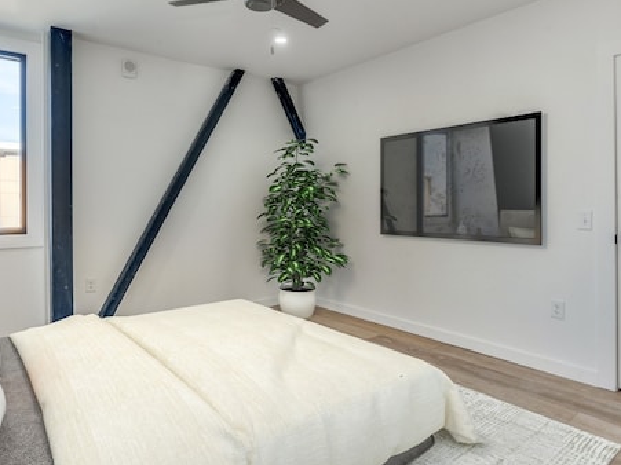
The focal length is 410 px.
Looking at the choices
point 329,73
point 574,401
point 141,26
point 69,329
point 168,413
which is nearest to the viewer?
point 168,413

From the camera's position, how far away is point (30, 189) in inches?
125

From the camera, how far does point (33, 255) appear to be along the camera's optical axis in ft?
10.6

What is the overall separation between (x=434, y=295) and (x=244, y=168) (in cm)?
230

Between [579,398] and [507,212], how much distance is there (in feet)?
4.11

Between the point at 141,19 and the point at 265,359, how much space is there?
106 inches

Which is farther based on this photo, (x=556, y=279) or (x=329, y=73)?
(x=329, y=73)

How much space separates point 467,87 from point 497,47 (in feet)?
1.12

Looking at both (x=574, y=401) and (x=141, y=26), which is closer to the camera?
(x=574, y=401)

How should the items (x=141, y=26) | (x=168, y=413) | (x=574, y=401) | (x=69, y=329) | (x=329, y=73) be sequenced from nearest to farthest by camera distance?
1. (x=168, y=413)
2. (x=69, y=329)
3. (x=574, y=401)
4. (x=141, y=26)
5. (x=329, y=73)

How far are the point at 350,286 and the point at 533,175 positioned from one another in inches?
82.1

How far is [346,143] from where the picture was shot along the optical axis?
432 cm

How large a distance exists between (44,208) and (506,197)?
3.63 metres

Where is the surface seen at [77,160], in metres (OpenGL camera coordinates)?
(-1.98, 0.62, -3.32)

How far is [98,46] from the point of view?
3354mm

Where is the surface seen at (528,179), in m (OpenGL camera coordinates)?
(1.54, 0.38, -2.97)

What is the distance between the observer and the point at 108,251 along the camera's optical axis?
11.6ft

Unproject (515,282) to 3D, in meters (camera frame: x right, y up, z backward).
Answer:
(1.50, -0.36, -3.12)

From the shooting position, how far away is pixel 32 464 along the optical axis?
103 centimetres

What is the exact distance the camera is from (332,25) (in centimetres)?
315

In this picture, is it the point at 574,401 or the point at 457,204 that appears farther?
the point at 457,204

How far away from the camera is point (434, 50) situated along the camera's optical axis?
3.46m

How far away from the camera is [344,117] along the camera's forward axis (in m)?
4.30
